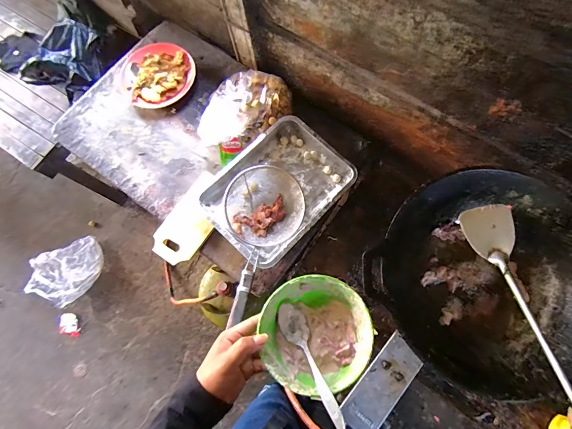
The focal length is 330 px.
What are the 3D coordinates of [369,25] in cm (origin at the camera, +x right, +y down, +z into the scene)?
(16.3, -36.6, 62.4)

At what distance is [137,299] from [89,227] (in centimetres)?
46.6

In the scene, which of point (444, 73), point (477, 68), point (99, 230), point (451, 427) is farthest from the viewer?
point (99, 230)

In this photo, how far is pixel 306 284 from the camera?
0.452 metres

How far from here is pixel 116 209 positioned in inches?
59.62

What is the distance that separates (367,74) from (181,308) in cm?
111.4

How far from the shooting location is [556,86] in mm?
501

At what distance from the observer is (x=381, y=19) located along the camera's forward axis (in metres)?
0.594

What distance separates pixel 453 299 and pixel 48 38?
1.370m

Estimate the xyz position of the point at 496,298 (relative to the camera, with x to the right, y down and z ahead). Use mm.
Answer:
(409, 163, 610)

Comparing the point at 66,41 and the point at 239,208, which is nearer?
the point at 239,208

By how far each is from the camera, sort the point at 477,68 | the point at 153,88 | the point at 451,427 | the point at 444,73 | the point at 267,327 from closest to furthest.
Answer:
the point at 267,327 → the point at 477,68 → the point at 444,73 → the point at 153,88 → the point at 451,427

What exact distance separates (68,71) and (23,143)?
0.915 feet

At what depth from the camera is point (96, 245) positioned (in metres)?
1.451

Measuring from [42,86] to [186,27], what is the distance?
0.510 m

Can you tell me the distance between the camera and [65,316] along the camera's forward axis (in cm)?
136.0

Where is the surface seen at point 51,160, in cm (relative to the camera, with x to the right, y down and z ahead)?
(-76.7, -17.7, 111.6)

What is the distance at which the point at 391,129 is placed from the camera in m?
0.876

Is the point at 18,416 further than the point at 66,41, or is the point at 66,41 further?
the point at 18,416

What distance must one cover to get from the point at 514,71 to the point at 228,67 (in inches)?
29.03

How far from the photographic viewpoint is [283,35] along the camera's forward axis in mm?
806

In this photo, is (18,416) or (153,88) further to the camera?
(18,416)

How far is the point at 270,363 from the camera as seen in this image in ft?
1.362
